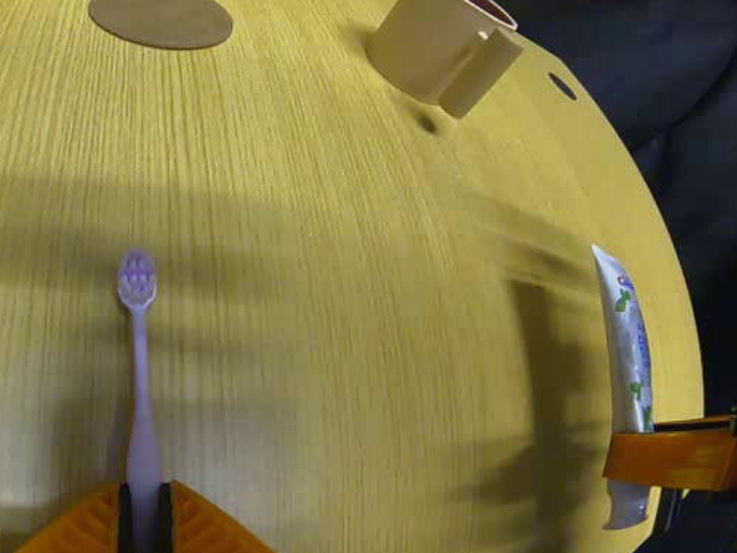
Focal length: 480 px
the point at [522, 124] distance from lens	38.6 centimeters
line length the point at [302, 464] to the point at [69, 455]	8.2 centimeters
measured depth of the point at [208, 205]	17.6 centimeters
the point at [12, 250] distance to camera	12.4 centimeters
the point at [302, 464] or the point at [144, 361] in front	the point at [144, 361]
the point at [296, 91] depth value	23.9 centimeters
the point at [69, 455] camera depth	11.2 centimeters
